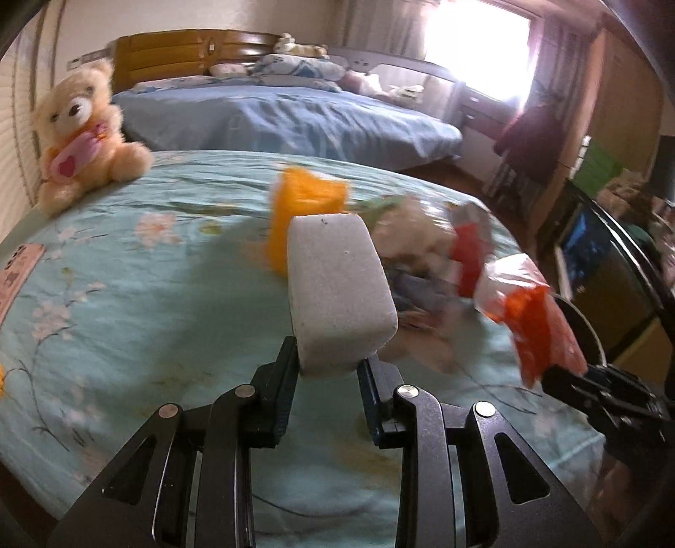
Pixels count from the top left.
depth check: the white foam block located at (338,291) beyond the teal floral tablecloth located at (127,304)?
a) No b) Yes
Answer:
a
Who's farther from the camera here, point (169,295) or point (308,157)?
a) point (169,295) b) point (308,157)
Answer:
b
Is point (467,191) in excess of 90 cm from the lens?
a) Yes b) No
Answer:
a
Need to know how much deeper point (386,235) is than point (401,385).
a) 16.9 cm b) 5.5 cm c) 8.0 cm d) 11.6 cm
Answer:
d
